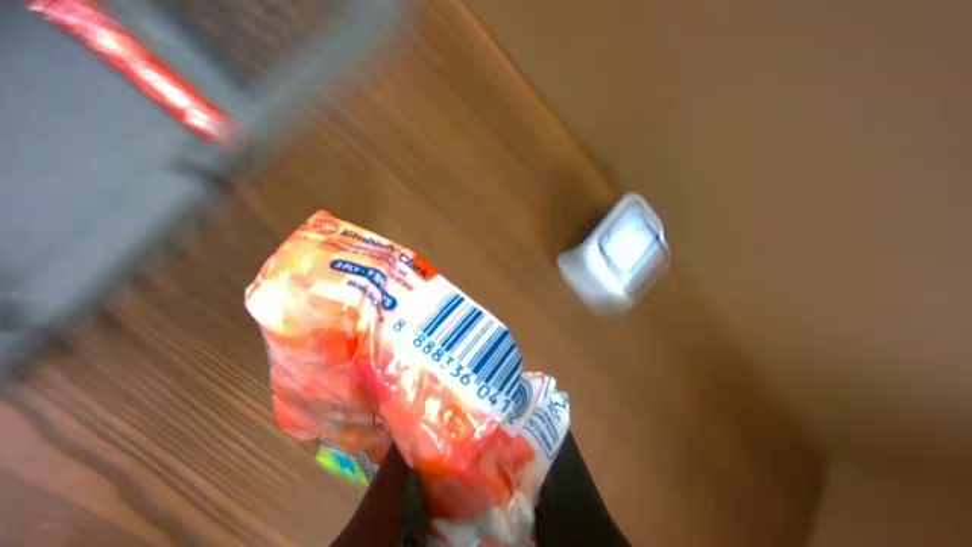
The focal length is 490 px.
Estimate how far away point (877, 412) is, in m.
0.764
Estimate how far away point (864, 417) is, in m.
0.788
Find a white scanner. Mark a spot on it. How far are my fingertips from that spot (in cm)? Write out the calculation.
Where the fingertips would meet: at (482, 449), depth ≈ 9.5 cm
White scanner: at (615, 252), depth ≈ 65.0 cm
Ahead = object depth - fingertip depth = 65.0 - 9.5 = 55.5 cm
Right of the fingertips ≈ 17.0 cm
Down from the fingertips ≈ -6.3 cm
Total distance = sqrt(ahead^2 + right^2 + down^2) = sqrt(55.5^2 + 17.0^2 + (-6.3)^2) = 58.4 cm
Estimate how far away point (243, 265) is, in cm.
47.2
